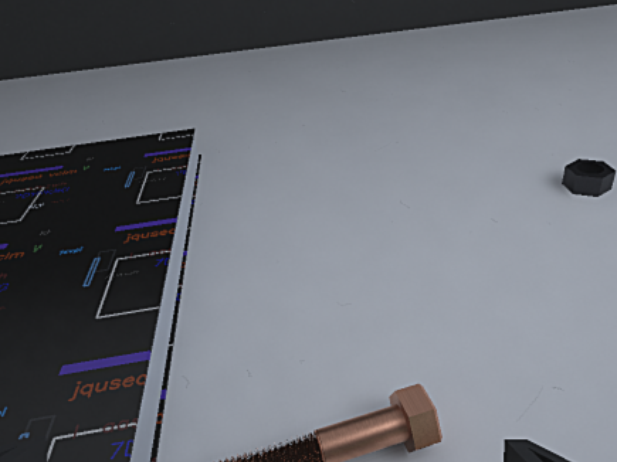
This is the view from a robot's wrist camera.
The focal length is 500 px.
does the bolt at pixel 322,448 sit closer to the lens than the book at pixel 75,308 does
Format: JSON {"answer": true}
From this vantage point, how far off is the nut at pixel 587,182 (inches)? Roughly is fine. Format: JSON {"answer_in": 9}
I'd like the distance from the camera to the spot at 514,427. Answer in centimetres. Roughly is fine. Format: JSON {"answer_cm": 14}
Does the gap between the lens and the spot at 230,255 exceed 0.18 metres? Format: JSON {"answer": true}
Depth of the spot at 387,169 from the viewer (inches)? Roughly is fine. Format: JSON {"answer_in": 11}
